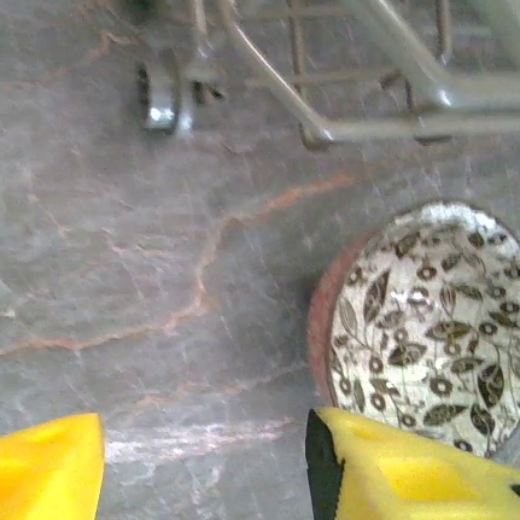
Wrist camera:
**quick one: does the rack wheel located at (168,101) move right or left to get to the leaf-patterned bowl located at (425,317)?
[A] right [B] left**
A

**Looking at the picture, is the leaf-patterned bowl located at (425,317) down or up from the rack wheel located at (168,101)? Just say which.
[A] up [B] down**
B

